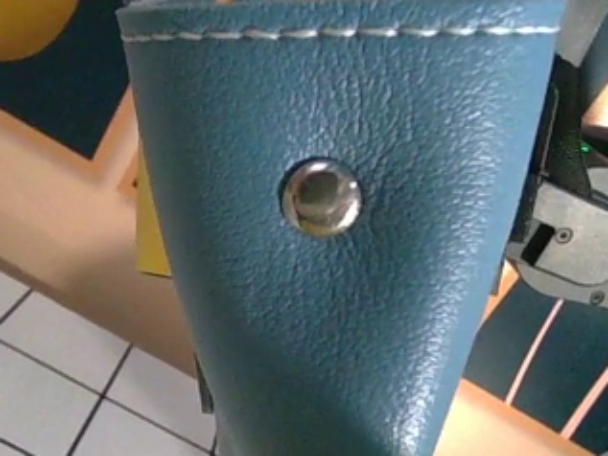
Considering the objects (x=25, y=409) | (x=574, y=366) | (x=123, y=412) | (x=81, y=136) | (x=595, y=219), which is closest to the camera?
(x=595, y=219)

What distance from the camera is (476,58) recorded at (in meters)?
0.061

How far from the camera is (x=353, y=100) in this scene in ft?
0.204

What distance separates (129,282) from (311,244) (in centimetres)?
68.6

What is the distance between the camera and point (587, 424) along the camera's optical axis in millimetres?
752

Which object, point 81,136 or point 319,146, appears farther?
point 81,136

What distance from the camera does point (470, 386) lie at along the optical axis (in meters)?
0.746

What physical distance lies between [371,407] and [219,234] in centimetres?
2.1

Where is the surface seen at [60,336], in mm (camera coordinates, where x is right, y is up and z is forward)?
(-205, -91, 633)

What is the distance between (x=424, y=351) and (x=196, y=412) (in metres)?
0.605

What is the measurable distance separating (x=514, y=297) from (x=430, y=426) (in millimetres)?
676

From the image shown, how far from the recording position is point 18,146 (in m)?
0.695

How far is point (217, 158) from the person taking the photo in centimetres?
6.6

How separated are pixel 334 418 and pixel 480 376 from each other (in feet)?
2.319

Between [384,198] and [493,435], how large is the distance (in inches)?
29.61

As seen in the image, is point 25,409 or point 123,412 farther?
point 123,412

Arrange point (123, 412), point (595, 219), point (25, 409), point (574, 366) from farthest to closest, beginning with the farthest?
1. point (574, 366)
2. point (123, 412)
3. point (25, 409)
4. point (595, 219)

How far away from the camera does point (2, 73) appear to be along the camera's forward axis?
0.678 meters

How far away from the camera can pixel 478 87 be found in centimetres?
6.2

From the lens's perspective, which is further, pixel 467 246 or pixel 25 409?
pixel 25 409

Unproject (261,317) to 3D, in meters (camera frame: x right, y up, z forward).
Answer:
(-0.004, -0.008, 0.068)

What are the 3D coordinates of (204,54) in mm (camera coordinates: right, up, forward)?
(-8, 14, 64)

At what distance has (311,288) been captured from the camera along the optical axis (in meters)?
0.066
